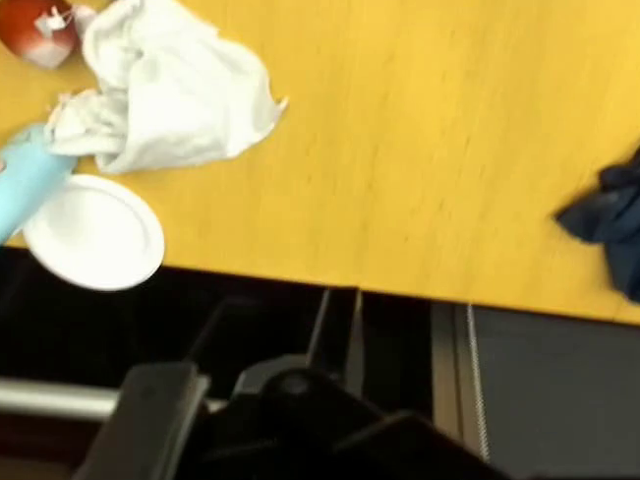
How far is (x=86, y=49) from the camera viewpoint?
2.561ft

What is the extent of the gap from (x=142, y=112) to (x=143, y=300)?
0.458 m

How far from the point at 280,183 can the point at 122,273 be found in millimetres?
246

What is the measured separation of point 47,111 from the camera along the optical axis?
87.3cm

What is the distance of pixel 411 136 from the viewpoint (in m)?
0.820

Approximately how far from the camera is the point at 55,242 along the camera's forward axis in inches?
37.79

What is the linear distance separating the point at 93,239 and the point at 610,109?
64.4 centimetres

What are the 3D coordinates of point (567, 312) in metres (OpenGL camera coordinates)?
(0.332, -0.098, -0.934)

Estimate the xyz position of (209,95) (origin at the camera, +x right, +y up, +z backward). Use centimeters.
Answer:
(-11.2, 15.1, -78.3)

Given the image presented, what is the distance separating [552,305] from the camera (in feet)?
3.054

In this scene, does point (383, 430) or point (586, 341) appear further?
point (586, 341)

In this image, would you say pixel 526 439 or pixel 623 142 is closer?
pixel 623 142

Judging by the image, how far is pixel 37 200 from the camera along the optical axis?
0.823 metres

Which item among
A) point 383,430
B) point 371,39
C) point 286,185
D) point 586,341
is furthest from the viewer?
point 586,341

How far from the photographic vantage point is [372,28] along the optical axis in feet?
2.483

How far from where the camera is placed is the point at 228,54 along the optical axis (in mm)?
780

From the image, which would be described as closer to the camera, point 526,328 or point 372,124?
point 372,124

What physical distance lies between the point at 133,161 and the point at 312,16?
249 millimetres

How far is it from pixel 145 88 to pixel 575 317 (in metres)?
0.642

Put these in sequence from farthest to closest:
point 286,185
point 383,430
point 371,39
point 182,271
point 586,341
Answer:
point 182,271 → point 586,341 → point 286,185 → point 371,39 → point 383,430

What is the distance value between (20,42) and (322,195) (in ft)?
1.137

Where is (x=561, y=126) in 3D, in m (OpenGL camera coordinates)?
(0.272, 0.129, -0.783)

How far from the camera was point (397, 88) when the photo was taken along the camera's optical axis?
0.789 metres
